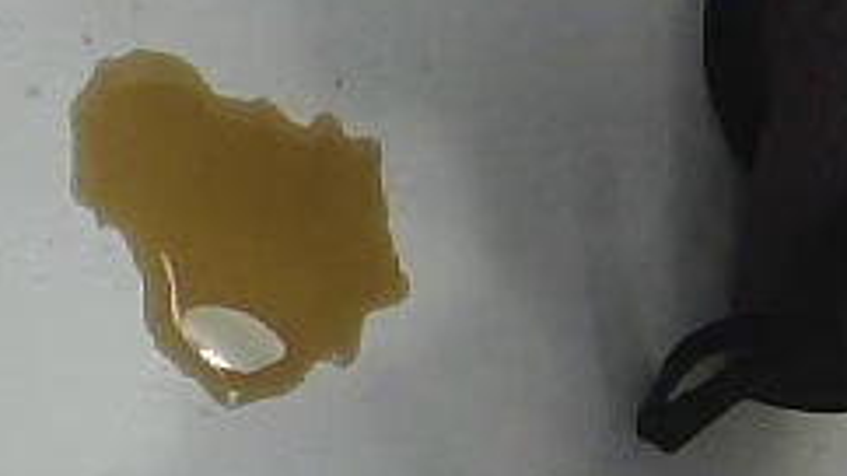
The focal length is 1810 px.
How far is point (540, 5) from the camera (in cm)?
35.4
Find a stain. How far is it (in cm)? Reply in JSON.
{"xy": [250, 211], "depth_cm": 32.2}
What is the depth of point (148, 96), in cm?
31.1
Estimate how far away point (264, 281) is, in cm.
32.5
